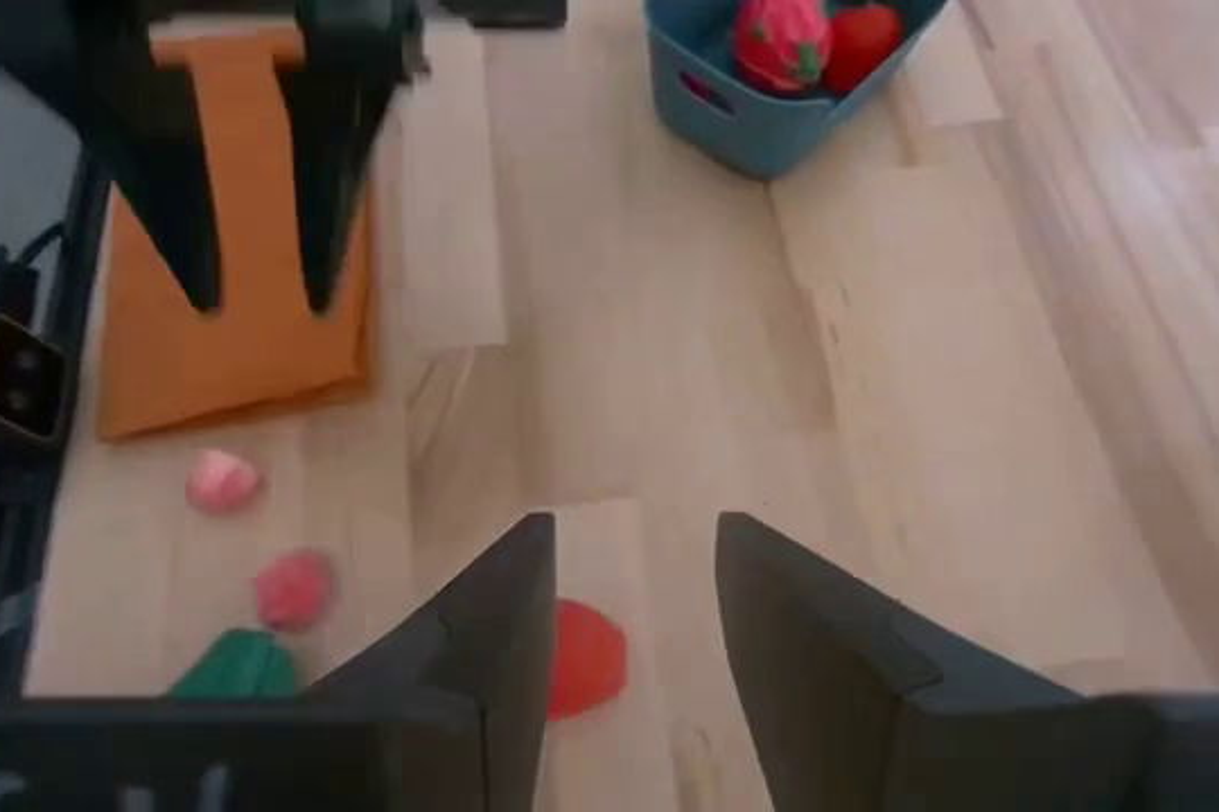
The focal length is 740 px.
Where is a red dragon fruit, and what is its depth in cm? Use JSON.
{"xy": [779, 32], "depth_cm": 34.6}
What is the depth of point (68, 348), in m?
0.33
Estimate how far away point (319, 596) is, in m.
0.28
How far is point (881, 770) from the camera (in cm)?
6.2
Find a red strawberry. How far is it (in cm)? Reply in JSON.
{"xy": [861, 46], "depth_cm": 36.3}
